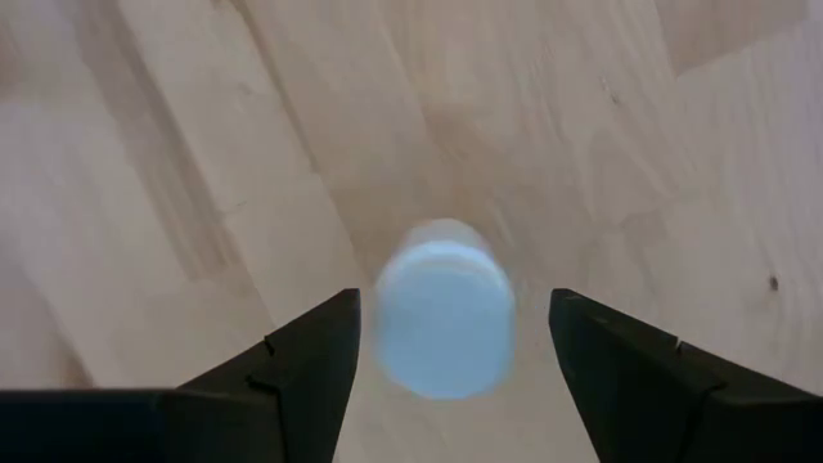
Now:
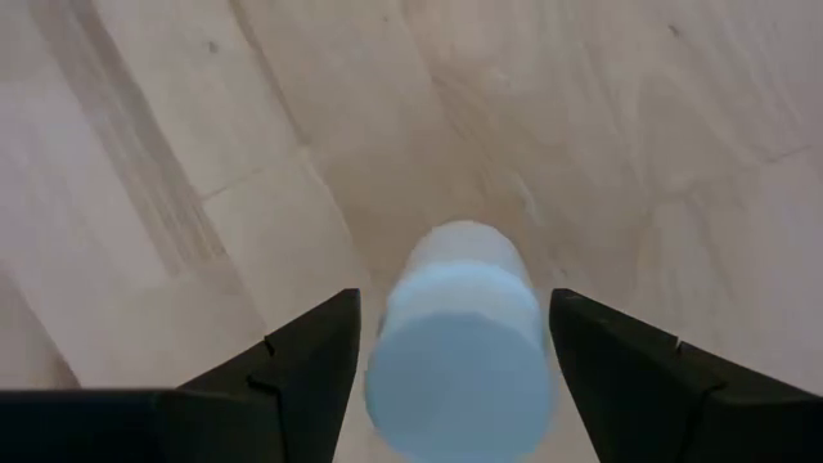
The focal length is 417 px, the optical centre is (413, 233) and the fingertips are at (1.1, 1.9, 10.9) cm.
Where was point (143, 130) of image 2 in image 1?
[175, 154]
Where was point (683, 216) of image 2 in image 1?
[623, 241]
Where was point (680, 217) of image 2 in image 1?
[621, 242]
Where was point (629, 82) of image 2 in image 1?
[582, 137]
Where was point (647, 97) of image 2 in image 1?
[595, 149]
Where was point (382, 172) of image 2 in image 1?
[383, 197]
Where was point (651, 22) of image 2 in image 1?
[598, 93]
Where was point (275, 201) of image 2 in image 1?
[289, 217]
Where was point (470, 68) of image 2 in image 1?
[459, 119]
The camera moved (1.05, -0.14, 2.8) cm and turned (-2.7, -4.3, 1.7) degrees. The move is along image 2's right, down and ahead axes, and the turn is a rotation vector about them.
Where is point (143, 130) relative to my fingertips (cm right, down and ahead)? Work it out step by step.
In image 1: (175, 154)
Lens distortion: small
Without the rotation = (175, 154) rotated by (2.7, 4.3, -1.7) degrees = (210, 143)
Parallax in x = 210 - 143 = 67 px
Pixels from centre = 210 - 413 = -203 px
Depth = (focal length * move right - pixels from centre * move ahead) / parallax = (417 * 1.05 - (-203) * 2.8) / 67 = (437.85 - (-568.4)) / 67 = 1006.25 / 67 = 15.0 cm
Right of the camera = (x - centre x) * depth / focal length = (143 - 413) * 15.0 / 417 = -9.7 cm
Down from the camera = (y - centre y) * depth / focal length = (130 - 233) * 15.0 / 417 = -3.7 cm
From the fingertips = (right, down, depth) - fingertips = (-9.7, -3.7, 15.0) - (1.1, 1.9, 10.9) = (-10.8, -5.6, 4.1) cm
Between the fingers? no
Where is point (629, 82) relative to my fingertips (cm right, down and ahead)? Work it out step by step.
In image 1: (582, 137)
Lens distortion: small
Without the rotation = (582, 137) rotated by (2.7, 4.3, -1.7) degrees = (619, 107)
Parallax in y = 107 - 82 = 25 px
Pixels from centre = 107 - 233 = -126 px
Depth = (focal length * move down - pixels from centre * move ahead) / parallax = (417 * (-0.14) - (-126) * 2.8) / 25 = (-58.38 - (-352.8)) / 25 = 294.42 / 25 = 11.8 cm
Right of the camera = (x - centre x) * depth / focal length = (629 - 413) * 11.8 / 417 = 6.1 cm
Down from the camera = (y - centre y) * depth / focal length = (82 - 233) * 11.8 / 417 = -4.3 cm
From the fingertips = (right, down, depth) - fingertips = (6.1, -4.3, 11.8) - (1.1, 1.9, 10.9) = (5.0, -6.2, 0.9) cm
Between the fingers? no
